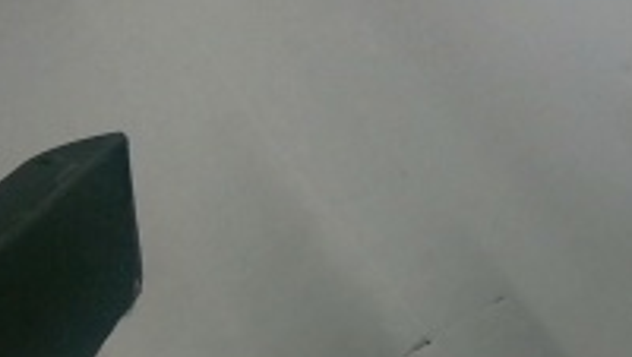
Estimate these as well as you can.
The distance between the camera and pixel [172, 308] comes out to 14.9 cm.
The distance between the camera and pixel [194, 140] comes out to 16.3 cm.
The distance between the camera and pixel [197, 260] comes out to 15.2 cm.
